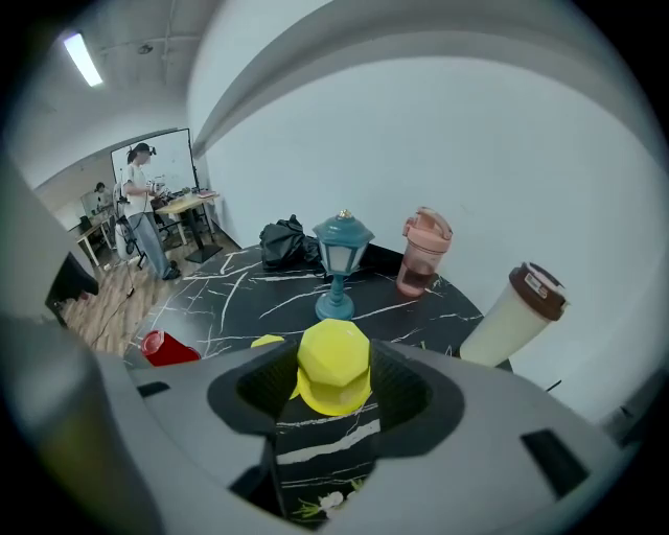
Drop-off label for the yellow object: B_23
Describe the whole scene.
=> A gripper holds a yellow faceted object over a black table with white marble-like veins, where a lantern, drink containers, a red object and a crumpled black bag sit. Behind the table is a plain white wall, and off to the left people are in a room with desks and a wood-look floor.
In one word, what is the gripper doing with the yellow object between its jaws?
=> Holding
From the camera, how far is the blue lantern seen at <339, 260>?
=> It's roughly 203 millimeters from the lens.
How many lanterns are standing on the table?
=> Just one
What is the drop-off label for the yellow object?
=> The drop-off label for the yellow object is B_23.
